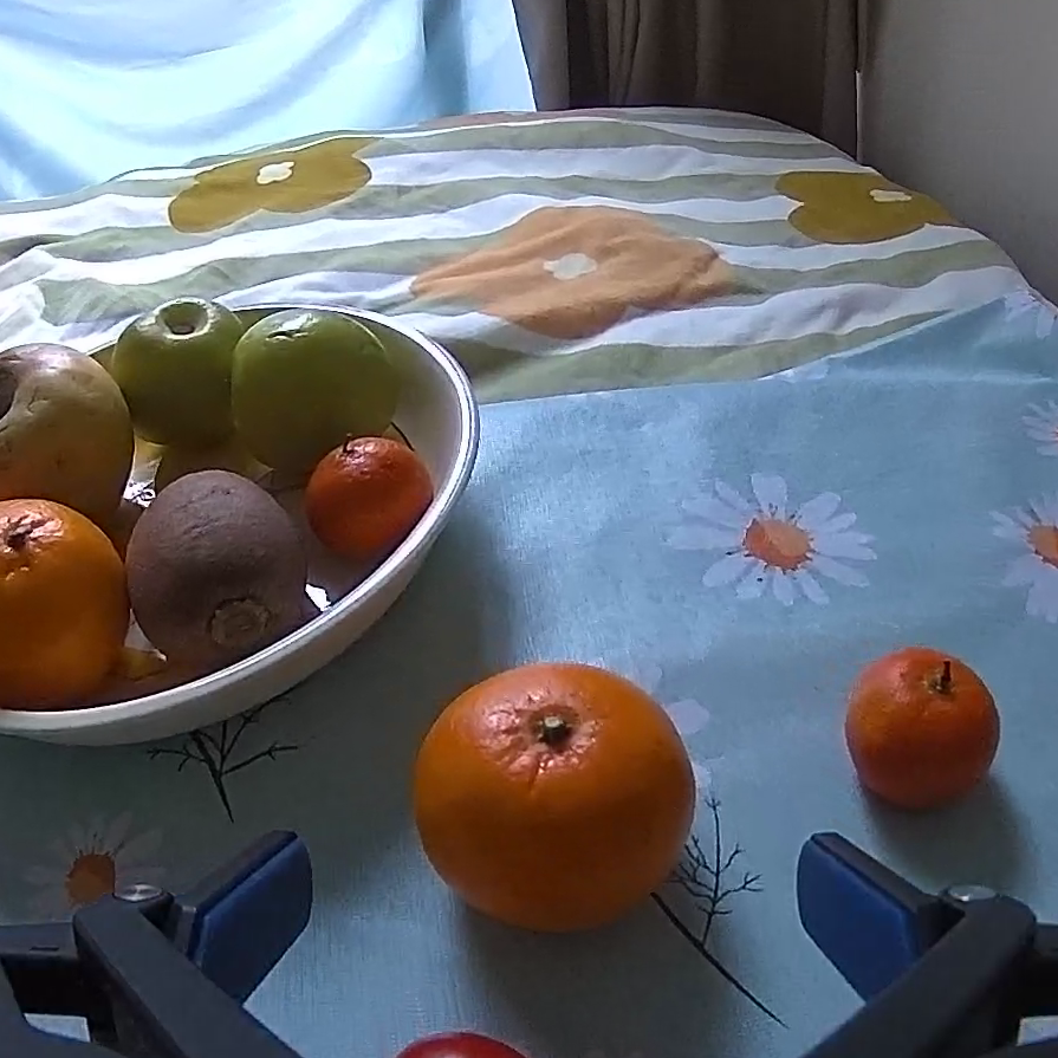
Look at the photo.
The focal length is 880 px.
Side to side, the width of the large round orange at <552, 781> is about 2.2 in.
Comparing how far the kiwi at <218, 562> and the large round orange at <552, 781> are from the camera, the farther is the kiwi.
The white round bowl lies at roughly 10.4 in from the camera.
